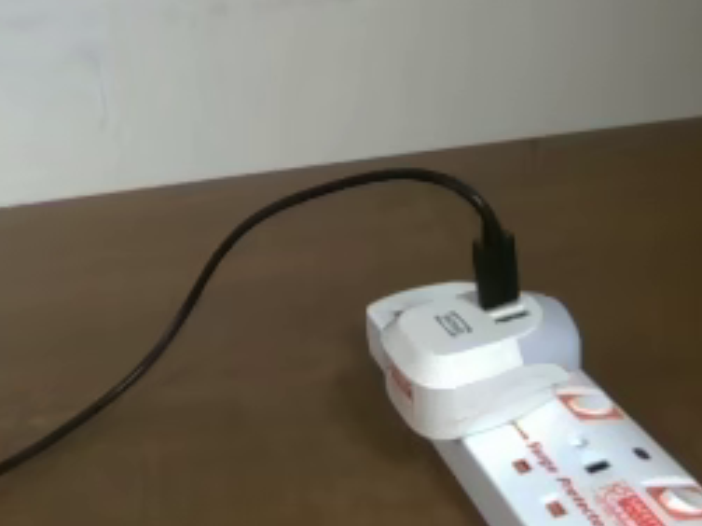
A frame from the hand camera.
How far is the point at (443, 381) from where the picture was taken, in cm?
32.9 cm.
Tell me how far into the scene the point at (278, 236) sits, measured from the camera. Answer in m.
0.544 m.
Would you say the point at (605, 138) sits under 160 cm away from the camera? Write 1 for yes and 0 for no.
1
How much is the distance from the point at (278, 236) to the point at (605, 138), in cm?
23.8 cm.
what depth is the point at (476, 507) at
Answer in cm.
34.2 cm.
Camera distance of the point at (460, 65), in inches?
23.9 in.
